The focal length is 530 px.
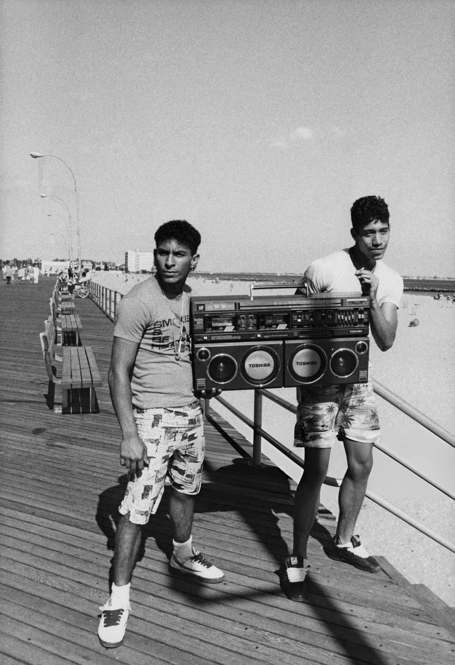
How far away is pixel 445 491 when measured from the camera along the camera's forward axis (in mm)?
3033

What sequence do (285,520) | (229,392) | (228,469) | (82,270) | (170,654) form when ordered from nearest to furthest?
(170,654) → (285,520) → (228,469) → (229,392) → (82,270)

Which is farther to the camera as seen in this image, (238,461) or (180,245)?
(238,461)

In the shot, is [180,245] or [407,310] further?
[407,310]

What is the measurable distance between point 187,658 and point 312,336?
138 centimetres

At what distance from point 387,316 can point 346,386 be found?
0.40 metres

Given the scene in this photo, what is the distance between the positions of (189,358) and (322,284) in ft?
2.44

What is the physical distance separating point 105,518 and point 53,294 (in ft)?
39.5

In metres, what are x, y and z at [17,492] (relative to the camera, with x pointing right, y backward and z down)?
(-1.42, -3.62, 1.08)

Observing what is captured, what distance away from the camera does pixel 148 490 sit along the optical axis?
2223 mm

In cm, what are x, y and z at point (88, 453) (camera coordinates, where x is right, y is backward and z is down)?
(-115, -443, 101)

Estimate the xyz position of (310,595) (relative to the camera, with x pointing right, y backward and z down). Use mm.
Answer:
(396, -2541, 1252)

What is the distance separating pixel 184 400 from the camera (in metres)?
2.27

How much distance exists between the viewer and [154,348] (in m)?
2.19

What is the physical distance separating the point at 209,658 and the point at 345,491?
1.05m

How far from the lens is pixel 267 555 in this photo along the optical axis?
2895 millimetres

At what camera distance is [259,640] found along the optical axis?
2.22 m

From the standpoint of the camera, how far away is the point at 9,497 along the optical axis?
139 inches

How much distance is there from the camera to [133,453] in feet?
6.98

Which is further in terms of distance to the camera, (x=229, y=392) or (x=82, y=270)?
(x=82, y=270)

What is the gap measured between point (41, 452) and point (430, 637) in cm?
324

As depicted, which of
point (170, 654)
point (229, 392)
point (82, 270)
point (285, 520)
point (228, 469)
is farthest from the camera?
point (82, 270)

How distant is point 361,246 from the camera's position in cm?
250
